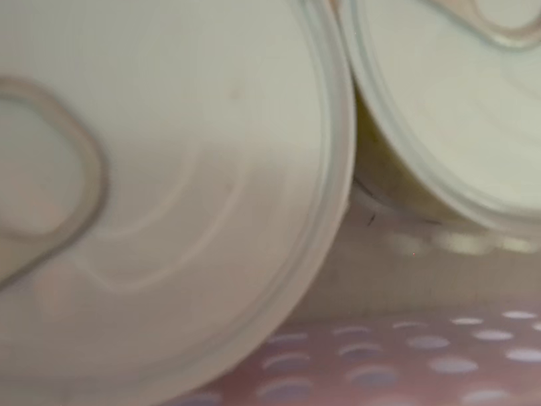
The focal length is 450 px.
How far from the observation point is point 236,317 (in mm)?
68

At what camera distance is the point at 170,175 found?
0.228 feet

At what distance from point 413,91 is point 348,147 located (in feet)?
0.044

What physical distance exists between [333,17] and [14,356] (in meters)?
0.062

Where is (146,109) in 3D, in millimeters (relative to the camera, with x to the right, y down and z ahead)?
(-16, -12, 70)

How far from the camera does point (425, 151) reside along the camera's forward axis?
0.220 ft

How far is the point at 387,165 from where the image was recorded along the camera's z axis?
0.077 m

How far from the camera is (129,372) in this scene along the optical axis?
0.223ft

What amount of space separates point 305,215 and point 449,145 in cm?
2.5

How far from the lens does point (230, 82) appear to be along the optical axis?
69 millimetres

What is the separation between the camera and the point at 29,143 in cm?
7.0

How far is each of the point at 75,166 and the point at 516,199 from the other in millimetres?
65

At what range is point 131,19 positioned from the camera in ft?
0.228

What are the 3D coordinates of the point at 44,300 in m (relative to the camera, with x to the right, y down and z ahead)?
(-0.028, 0.012, 0.069)

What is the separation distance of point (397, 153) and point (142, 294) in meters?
0.041

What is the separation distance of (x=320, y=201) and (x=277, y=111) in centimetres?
1.4

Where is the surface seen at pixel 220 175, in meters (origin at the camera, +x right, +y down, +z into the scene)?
(-0.006, -0.004, 0.069)

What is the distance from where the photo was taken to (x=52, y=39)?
70mm
